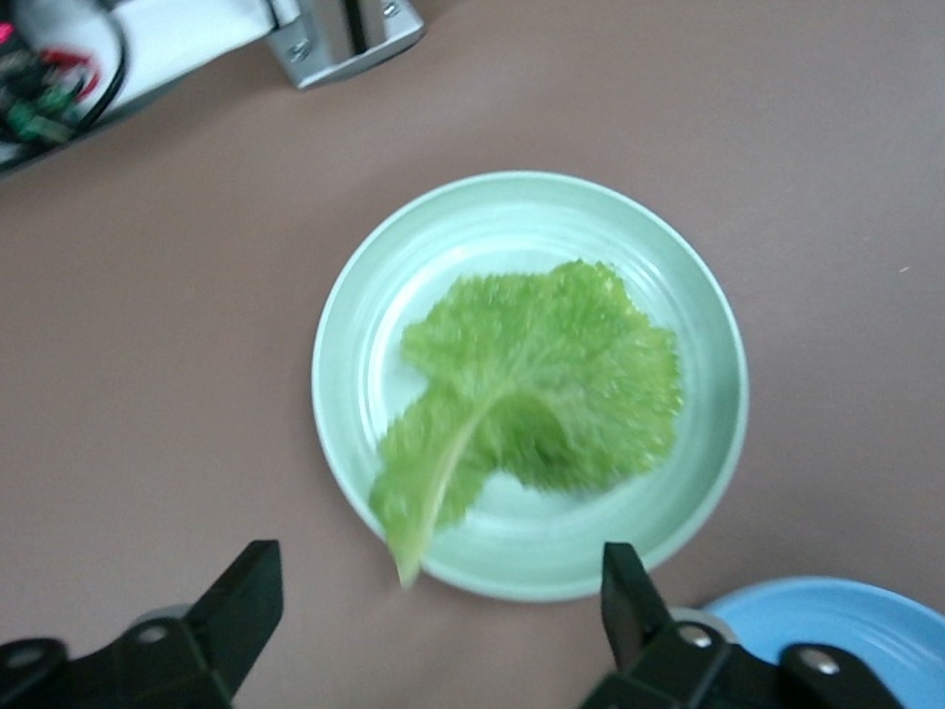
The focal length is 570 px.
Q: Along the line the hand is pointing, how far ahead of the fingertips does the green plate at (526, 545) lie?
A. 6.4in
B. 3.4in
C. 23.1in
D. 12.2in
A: B. 3.4in
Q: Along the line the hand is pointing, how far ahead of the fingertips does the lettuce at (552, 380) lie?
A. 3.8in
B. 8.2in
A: A. 3.8in
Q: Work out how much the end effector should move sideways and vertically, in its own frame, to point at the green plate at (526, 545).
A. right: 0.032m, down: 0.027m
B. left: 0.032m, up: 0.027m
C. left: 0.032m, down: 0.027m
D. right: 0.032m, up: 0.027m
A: A. right: 0.032m, down: 0.027m
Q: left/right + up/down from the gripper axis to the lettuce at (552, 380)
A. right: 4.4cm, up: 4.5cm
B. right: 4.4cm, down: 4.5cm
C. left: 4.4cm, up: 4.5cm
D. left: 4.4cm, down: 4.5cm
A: A. right: 4.4cm, up: 4.5cm
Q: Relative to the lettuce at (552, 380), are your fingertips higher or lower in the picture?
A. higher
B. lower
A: B. lower
